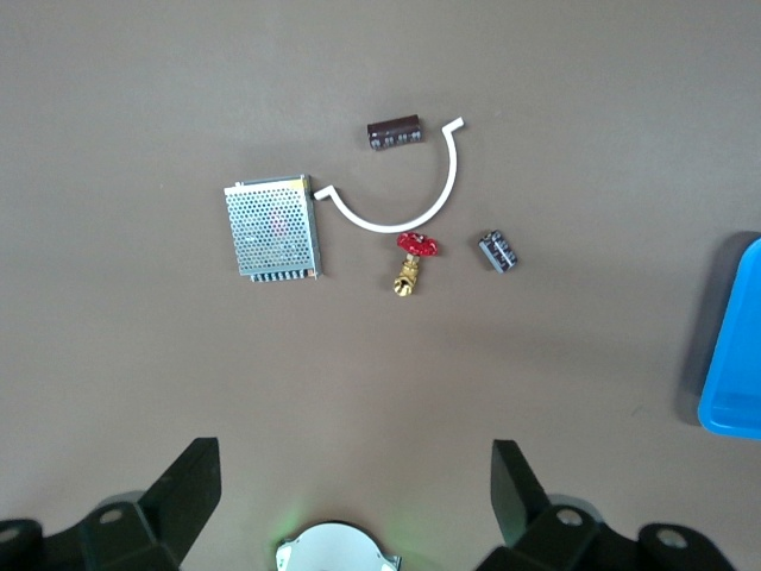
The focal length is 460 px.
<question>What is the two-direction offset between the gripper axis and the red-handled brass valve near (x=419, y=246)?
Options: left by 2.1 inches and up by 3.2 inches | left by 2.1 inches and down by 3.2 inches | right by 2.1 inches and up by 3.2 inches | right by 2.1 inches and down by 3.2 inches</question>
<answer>right by 2.1 inches and up by 3.2 inches</answer>
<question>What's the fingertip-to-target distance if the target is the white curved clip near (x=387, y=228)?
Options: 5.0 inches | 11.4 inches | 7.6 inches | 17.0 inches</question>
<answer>17.0 inches</answer>
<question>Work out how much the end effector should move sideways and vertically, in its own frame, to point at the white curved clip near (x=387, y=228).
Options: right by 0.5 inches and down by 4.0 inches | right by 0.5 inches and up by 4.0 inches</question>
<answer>right by 0.5 inches and up by 4.0 inches</answer>
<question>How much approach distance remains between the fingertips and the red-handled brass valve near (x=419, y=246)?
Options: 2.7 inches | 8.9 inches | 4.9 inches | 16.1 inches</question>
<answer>16.1 inches</answer>
